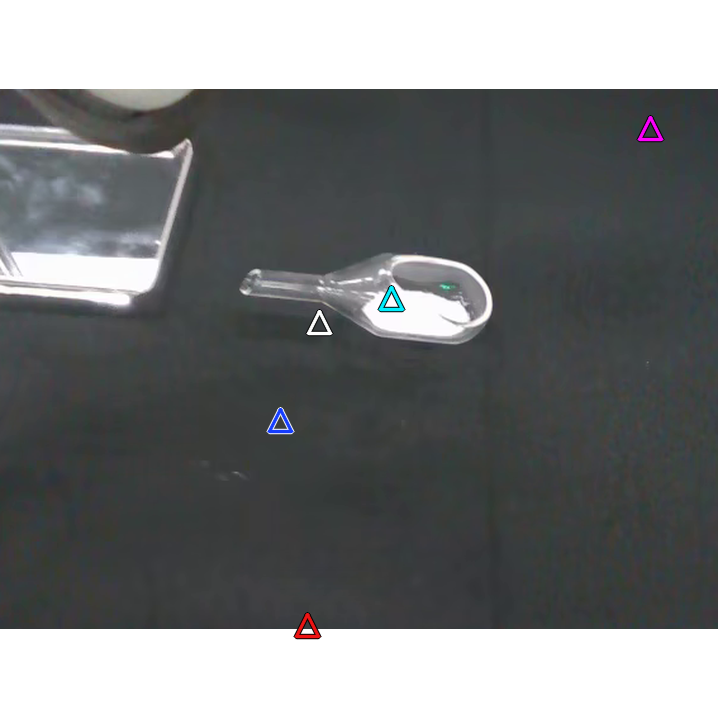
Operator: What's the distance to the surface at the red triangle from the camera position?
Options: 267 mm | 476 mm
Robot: 267 mm
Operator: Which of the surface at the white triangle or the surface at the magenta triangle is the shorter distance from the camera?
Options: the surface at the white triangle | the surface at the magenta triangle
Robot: the surface at the white triangle
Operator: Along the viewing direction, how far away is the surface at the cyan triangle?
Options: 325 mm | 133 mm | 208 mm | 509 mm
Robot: 325 mm
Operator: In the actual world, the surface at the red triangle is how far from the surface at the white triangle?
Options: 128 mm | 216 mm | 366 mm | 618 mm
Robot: 128 mm
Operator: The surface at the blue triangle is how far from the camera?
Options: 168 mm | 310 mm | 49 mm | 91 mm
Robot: 310 mm
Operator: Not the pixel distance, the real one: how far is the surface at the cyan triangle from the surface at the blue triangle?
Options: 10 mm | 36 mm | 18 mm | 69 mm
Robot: 69 mm
